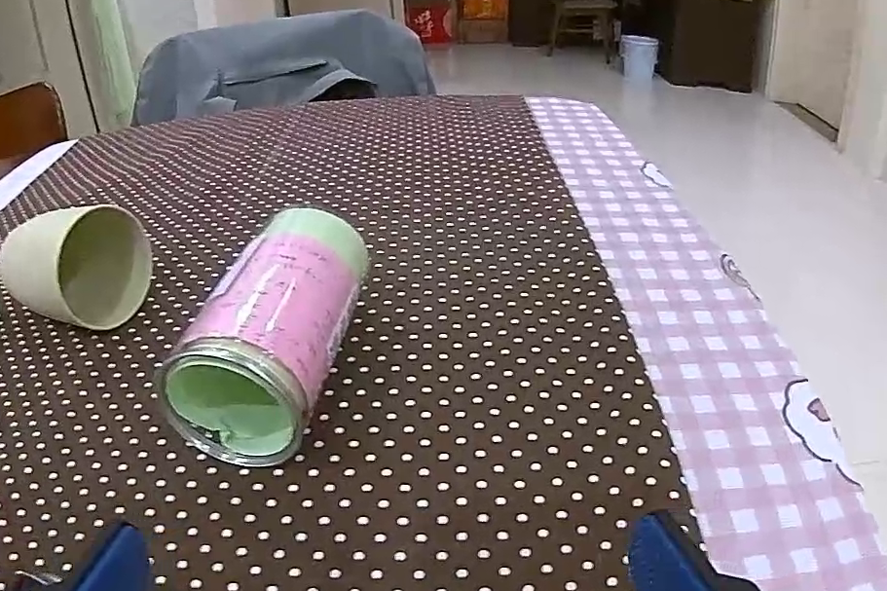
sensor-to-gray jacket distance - 89.5 cm
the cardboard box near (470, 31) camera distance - 417.0 cm
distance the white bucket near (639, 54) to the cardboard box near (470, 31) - 150.7 cm
